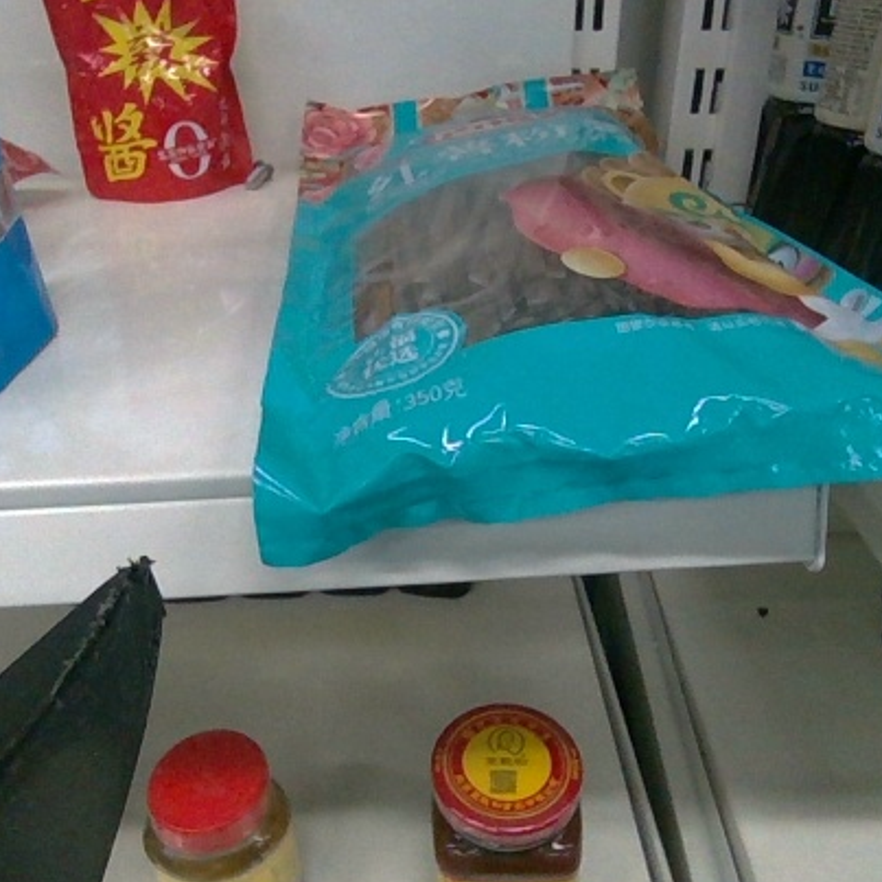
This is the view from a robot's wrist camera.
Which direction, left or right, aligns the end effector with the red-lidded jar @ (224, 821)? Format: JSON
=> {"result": "left"}
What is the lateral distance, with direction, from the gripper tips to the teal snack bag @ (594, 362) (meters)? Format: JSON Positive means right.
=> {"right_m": 0.034}
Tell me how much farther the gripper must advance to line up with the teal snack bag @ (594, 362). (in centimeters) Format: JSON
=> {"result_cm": 13.1}
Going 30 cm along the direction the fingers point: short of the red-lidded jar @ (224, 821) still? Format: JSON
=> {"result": false}
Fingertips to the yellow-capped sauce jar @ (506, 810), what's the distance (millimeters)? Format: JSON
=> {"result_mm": 326}
